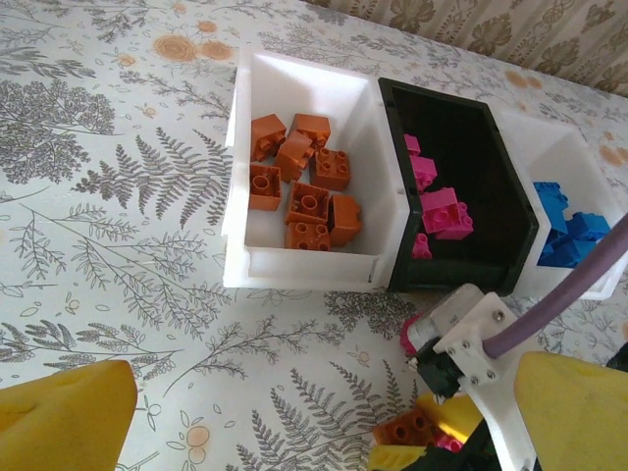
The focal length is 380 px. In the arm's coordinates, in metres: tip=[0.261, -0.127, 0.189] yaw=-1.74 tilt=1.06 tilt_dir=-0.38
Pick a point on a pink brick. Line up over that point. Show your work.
Pink brick: at (442, 213)
Spot straight below the gripper: (227, 439)
Offset right in the picture ≈ 0.163 m
Offset up in the picture ≈ 0.179 m
Picture right, in the arm's axes = (cos(yaw), sin(yaw)) = (cos(-1.74), sin(-1.74)) = (-0.168, -0.986)
Picture up, in the arm's axes = (-sin(yaw), cos(yaw)) = (0.986, -0.168)
Move = offset right × picture right + offset up × picture up = 0.163 × (-0.168, -0.986) + 0.179 × (0.986, -0.168) = (0.149, -0.191) m
Goal = tip + move = (0.261, -0.127) + (0.149, -0.191) = (0.410, -0.318) m
Length of the move = √(0.149² + (-0.191)²) = 0.242 m
Lined up to begin with (within 0.02 m)? 0.242 ≥ 0.02, so no
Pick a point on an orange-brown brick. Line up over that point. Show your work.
Orange-brown brick: at (330, 172)
Spot straight below the gripper: (227, 439)
Offset right in the picture ≈ 0.062 m
Offset up in the picture ≈ 0.208 m
Picture right, in the arm's axes = (cos(yaw), sin(yaw)) = (cos(-1.74), sin(-1.74)) = (-0.168, -0.986)
Picture up, in the arm's axes = (-sin(yaw), cos(yaw)) = (0.986, -0.168)
Move = offset right × picture right + offset up × picture up = 0.062 × (-0.168, -0.986) + 0.208 × (0.986, -0.168) = (0.195, -0.096) m
Goal = tip + move = (0.261, -0.127) + (0.195, -0.096) = (0.456, -0.223) m
Length of the move = √(0.195² + (-0.096)²) = 0.217 m
Lined up to begin with (within 0.02 m)? 0.217 ≥ 0.02, so no
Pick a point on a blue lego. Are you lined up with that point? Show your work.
Blue lego: at (590, 228)
Spot straight below the gripper: (227, 439)
Offset right in the picture ≈ 0.299 m
Offset up in the picture ≈ 0.171 m
Picture right, in the arm's axes = (cos(yaw), sin(yaw)) = (cos(-1.74), sin(-1.74)) = (-0.168, -0.986)
Picture up, in the arm's axes = (-sin(yaw), cos(yaw)) = (0.986, -0.168)
Move = offset right × picture right + offset up × picture up = 0.299 × (-0.168, -0.986) + 0.171 × (0.986, -0.168) = (0.118, -0.324) m
Goal = tip + move = (0.261, -0.127) + (0.118, -0.324) = (0.379, -0.451) m
Length of the move = √(0.118² + (-0.324)²) = 0.345 m
Lined up (within 0.02 m)? 0.345 ≥ 0.02, so no
